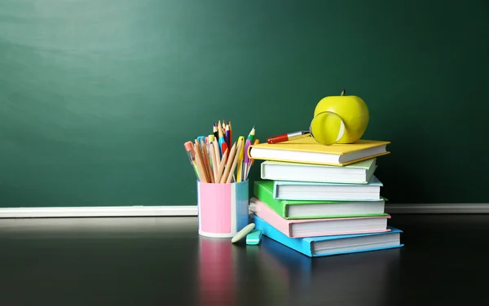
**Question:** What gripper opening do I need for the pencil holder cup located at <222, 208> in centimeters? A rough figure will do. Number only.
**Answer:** 9

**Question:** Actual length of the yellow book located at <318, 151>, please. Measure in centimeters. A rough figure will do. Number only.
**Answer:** 21

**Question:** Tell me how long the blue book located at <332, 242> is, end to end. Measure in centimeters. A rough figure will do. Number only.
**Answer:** 22

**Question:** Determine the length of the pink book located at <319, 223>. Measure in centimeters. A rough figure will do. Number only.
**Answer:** 21

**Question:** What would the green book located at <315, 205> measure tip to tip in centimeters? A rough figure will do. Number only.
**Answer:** 20

